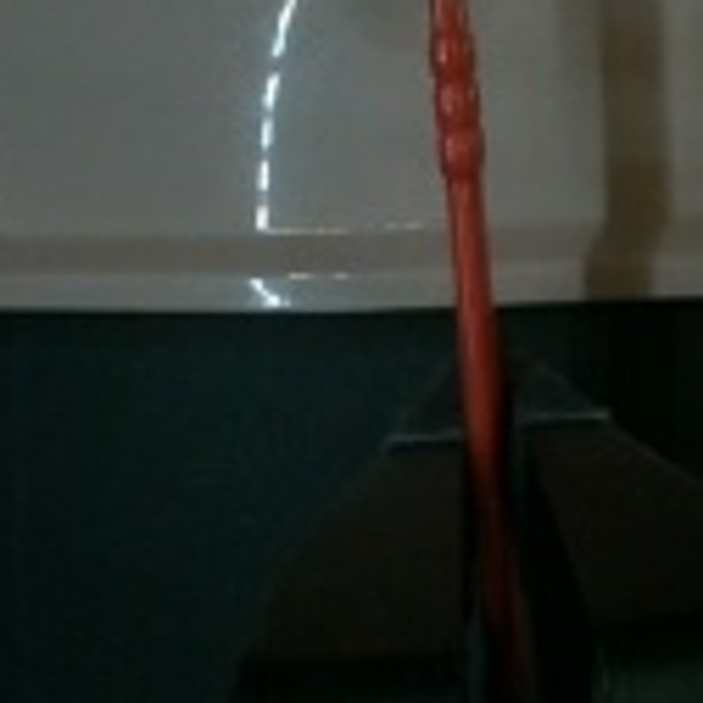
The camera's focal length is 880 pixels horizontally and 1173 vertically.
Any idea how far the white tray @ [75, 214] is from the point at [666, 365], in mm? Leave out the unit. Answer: 132
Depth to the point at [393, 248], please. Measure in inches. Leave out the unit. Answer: 7.2
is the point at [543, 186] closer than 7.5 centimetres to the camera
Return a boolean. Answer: False
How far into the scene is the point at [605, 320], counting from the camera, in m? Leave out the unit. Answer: 0.172
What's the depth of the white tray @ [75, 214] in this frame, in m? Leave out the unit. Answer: 0.204
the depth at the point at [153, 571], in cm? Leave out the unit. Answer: 21.1
